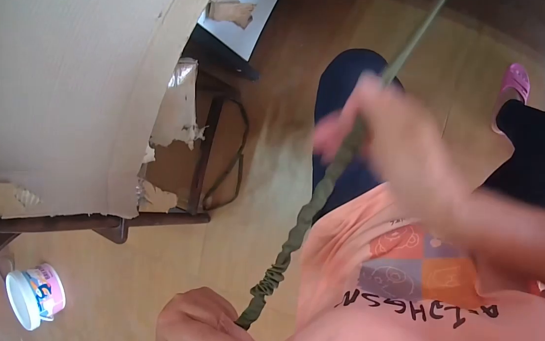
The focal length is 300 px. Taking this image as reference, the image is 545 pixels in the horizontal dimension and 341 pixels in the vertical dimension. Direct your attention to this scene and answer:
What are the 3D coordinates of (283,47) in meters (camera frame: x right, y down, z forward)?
(0.020, -0.378, 0.873)

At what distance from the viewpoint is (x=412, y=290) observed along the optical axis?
0.794ft

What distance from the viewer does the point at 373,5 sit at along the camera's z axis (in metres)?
0.80

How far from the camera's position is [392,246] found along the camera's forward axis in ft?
0.94

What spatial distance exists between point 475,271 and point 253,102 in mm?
785

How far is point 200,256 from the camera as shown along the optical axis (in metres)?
0.98

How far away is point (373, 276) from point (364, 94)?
0.567ft

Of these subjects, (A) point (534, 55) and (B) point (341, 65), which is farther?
(A) point (534, 55)

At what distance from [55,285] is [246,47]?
1.58 metres

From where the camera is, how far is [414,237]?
277 mm

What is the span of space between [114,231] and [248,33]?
550 mm

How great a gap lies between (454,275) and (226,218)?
795mm

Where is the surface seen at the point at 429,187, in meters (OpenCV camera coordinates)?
(0.104, 0.009, 0.181)

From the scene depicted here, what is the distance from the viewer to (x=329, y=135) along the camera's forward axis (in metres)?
0.23

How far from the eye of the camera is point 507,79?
65.0 centimetres

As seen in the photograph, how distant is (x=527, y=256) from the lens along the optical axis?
6.46 inches

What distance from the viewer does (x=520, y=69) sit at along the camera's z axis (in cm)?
65.4

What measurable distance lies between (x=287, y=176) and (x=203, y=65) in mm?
411

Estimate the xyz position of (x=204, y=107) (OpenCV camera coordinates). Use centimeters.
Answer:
(-19.3, -17.8, 82.1)
